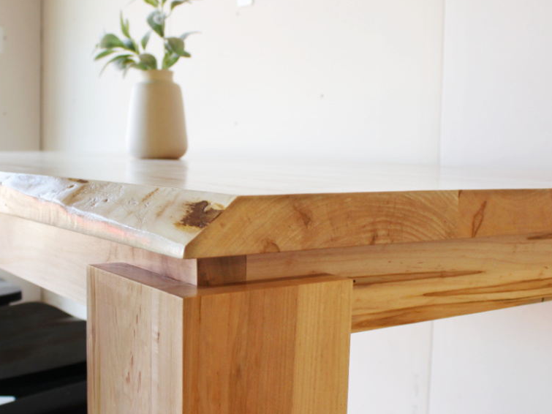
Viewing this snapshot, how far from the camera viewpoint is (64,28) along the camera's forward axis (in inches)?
104

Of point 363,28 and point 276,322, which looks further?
point 363,28

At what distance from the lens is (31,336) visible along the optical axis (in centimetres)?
106

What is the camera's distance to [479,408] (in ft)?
4.08

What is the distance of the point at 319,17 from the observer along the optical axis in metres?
1.52

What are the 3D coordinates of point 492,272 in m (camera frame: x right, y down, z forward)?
(0.18, 0.06, 0.55)

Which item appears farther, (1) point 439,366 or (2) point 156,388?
(1) point 439,366

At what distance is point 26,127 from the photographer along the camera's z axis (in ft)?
9.16

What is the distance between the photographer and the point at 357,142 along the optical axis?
1436 millimetres

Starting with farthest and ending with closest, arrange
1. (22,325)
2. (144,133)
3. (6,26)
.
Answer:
(6,26) > (144,133) > (22,325)

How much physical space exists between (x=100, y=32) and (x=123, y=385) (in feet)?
7.26

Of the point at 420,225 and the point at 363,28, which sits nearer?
the point at 420,225

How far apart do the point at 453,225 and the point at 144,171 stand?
13.8 inches

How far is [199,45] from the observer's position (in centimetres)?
191

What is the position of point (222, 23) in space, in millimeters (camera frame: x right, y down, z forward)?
(-157, -536, 1815)

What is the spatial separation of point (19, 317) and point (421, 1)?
1033mm

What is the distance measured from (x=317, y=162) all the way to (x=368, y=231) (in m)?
0.82

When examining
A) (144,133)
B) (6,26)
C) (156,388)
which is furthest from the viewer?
(6,26)

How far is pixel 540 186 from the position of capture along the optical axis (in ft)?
1.82

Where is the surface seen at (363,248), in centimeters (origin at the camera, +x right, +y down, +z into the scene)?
(6, 3, 46)

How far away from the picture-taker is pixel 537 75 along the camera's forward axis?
1128mm

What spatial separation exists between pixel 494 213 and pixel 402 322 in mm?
108

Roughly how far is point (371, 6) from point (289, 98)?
31cm
